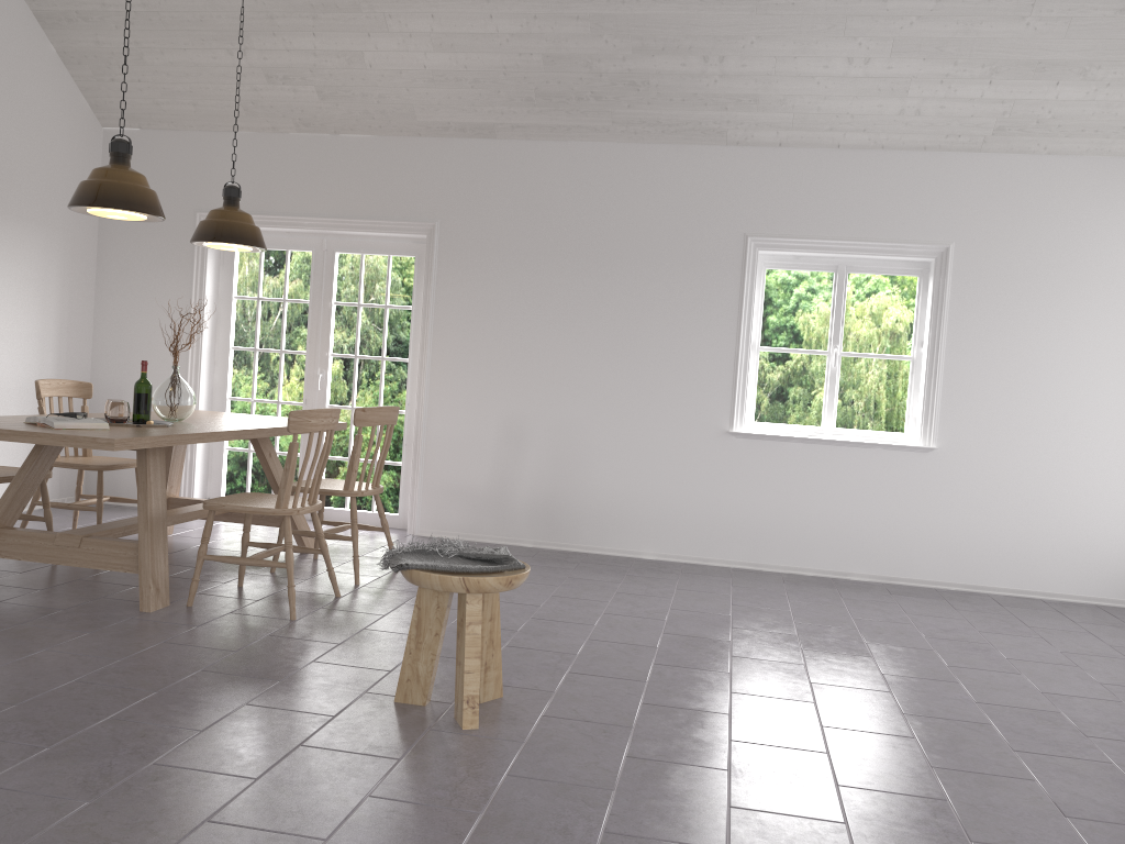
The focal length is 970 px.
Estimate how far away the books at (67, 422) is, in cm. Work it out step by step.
Opposite edges: (25, 420), (109, 425)
True size ≈ 36.6 cm
Size in the image = sqrt((109 - 25)^2 + (425 - 420)^2) = 84 px
Depth = focal length * true size / size in the image = 970 * 36.6 / 84 = 422.6 cm
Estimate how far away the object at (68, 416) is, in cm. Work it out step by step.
Opposite edges: (50, 414), (88, 416)
True size ≈ 16.2 cm
Size in the image = sqrt((88 - 50)^2 + (416 - 414)^2) = 38 px
Depth = focal length * true size / size in the image = 970 * 16.2 / 38 = 413.5 cm
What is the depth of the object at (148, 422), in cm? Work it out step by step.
Opposite edges: (93, 421), (173, 425)
True size ≈ 37.8 cm
Size in the image = sqrt((173 - 93)^2 + (425 - 421)^2) = 80 px
Depth = focal length * true size / size in the image = 970 * 37.8 / 80 = 458.3 cm
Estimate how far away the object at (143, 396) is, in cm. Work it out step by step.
Opposite edges: (144, 360), (141, 424)
True size ≈ 30.8 cm
Size in the image = sqrt((144 - 141)^2 + (424 - 360)^2) = 64 px
Depth = focal length * true size / size in the image = 970 * 30.8 / 64 = 466.8 cm
